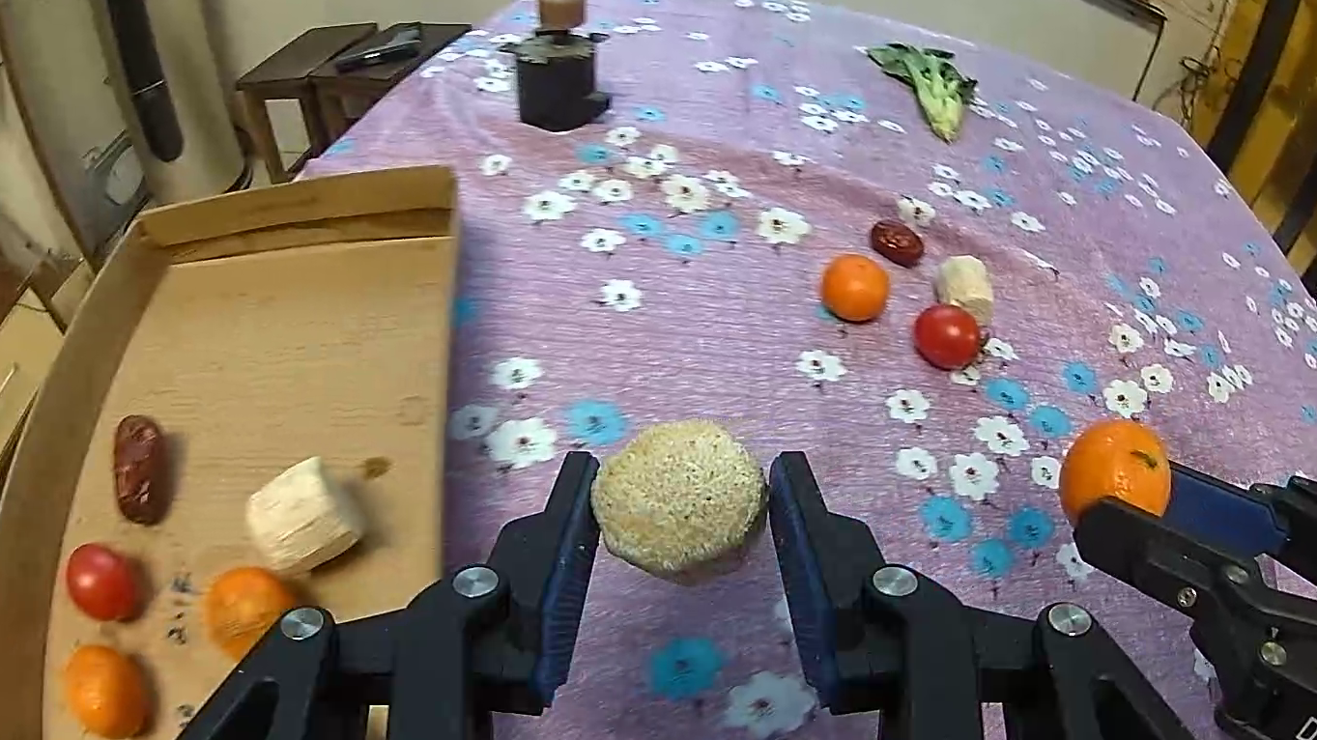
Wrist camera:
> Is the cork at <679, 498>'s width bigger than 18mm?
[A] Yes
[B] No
A
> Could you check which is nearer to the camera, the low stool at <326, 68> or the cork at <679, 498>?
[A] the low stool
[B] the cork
B
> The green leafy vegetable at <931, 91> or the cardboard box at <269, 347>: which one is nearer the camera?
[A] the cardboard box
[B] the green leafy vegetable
A
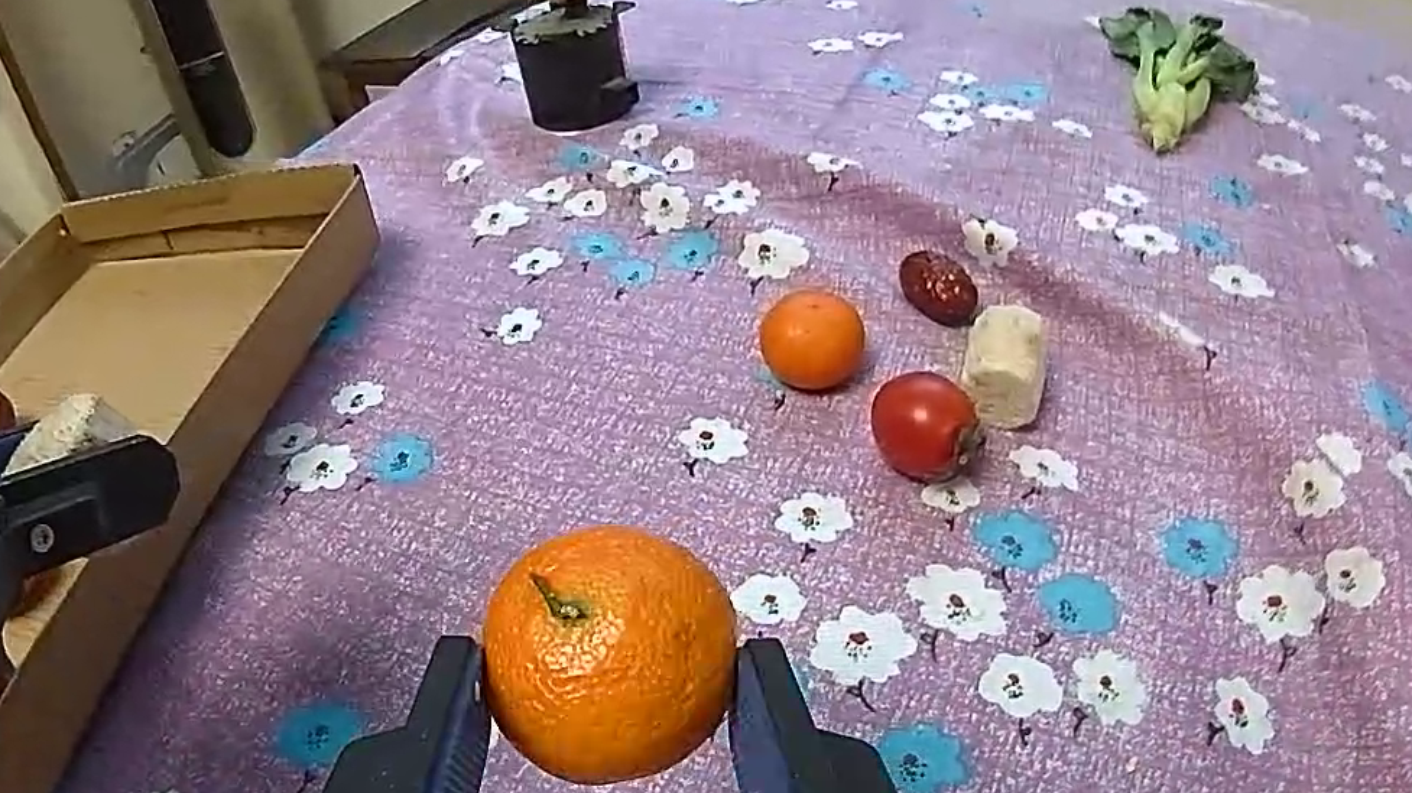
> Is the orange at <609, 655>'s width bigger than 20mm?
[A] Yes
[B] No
A
